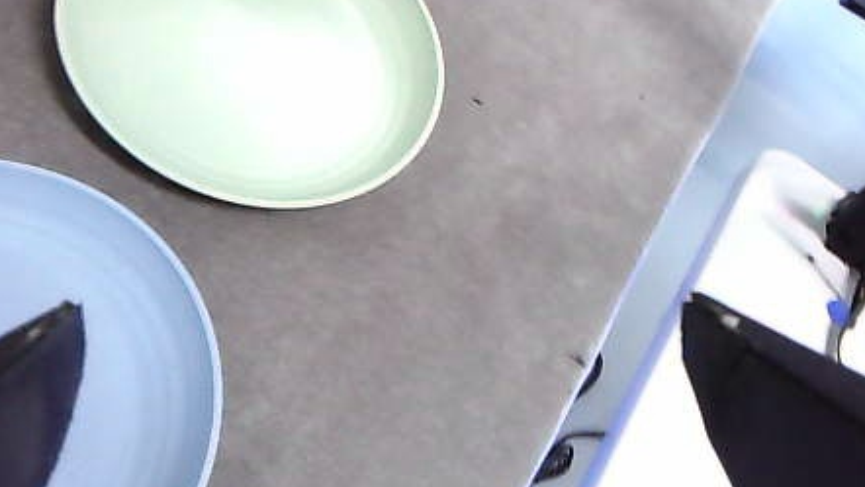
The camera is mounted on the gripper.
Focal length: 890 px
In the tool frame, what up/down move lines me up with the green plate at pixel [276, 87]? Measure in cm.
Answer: Move the gripper 6.3 cm down.
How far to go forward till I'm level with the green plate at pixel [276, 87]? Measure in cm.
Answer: Still 33.9 cm.
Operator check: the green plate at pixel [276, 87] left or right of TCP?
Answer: I'd say left.
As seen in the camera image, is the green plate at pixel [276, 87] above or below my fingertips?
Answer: In the camera image, the green plate at pixel [276, 87] is above the fingertips.
